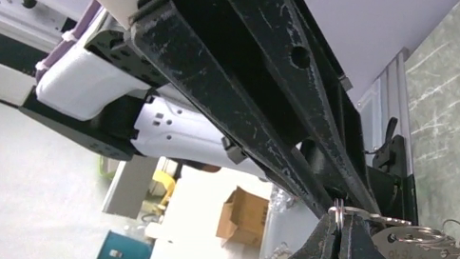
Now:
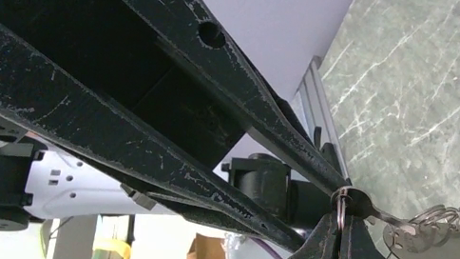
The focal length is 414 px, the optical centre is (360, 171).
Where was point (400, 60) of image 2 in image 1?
out of view
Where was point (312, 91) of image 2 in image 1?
[393, 82]
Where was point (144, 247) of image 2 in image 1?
[188, 186]
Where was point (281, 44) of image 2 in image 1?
[376, 29]
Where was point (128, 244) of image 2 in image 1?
[174, 179]
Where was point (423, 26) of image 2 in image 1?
out of view
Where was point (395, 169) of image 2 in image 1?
out of view
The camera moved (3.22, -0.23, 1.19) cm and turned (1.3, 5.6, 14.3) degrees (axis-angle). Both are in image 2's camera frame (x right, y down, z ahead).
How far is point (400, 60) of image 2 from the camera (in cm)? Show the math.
In image 1: out of view, so can't triangulate
Depth: about 48.6 cm
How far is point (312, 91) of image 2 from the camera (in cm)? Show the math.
In image 1: (393, 82)
Lens distortion: small
With the camera's turn undone = (393, 82) rotated by (-1.3, -5.6, -14.3) degrees = (331, 91)
Parallax in x = 331 - 312 = 19 px
Pixels from centre = 331 - 360 = -29 px
Depth = (focal length * move right - pixels from centre * move ahead) / parallax = (414 * 3.22 - (-29) * 1.19) / 19 = (1333.08 - (-34.51)) / 19 = 1367.59 / 19 = 72.0 cm
